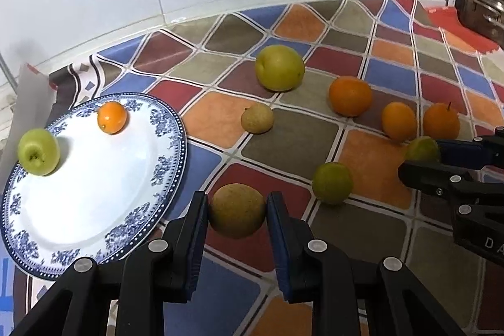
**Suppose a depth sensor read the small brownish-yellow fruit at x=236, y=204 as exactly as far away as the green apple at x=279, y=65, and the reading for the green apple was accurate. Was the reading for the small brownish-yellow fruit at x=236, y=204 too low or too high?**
too high

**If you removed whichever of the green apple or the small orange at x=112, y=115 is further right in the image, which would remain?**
the small orange

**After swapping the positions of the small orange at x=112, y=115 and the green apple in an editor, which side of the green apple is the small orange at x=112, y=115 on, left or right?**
right

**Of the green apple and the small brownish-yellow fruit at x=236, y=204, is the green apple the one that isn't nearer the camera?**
yes

